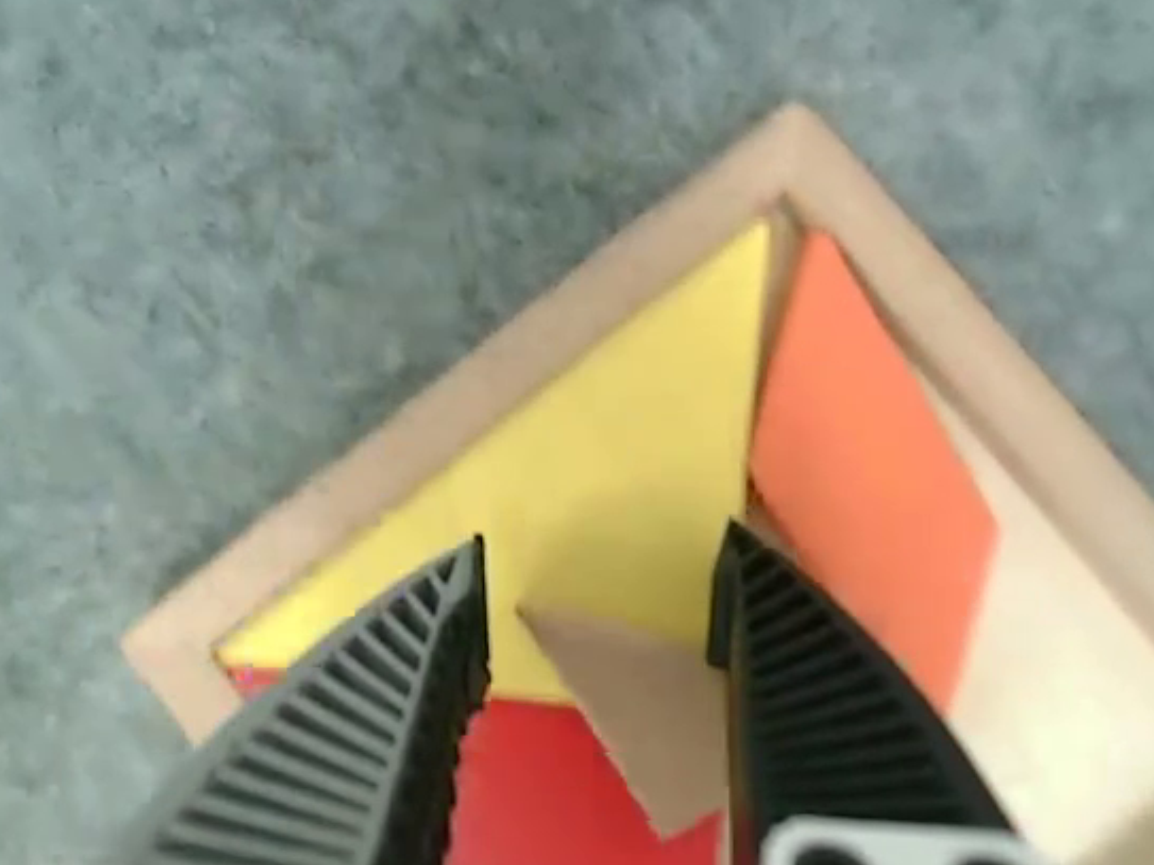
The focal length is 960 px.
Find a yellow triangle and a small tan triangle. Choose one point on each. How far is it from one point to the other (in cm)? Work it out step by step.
Yellow triangle: pixel (600, 494), depth ≈ 13.2 cm
Small tan triangle: pixel (647, 691), depth ≈ 13.0 cm
Offset in the image plane ≈ 2.7 cm
Depth offset = 13.2 - 13.0 = 0.2 cm
Straight-line distance = sqrt(offset in the image plane^2 + depth offset^2) = sqrt(2.7^2 + 0.2^2) = 2.7 cm
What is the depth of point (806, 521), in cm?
13.2
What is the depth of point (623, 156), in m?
0.141
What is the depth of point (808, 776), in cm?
8.6
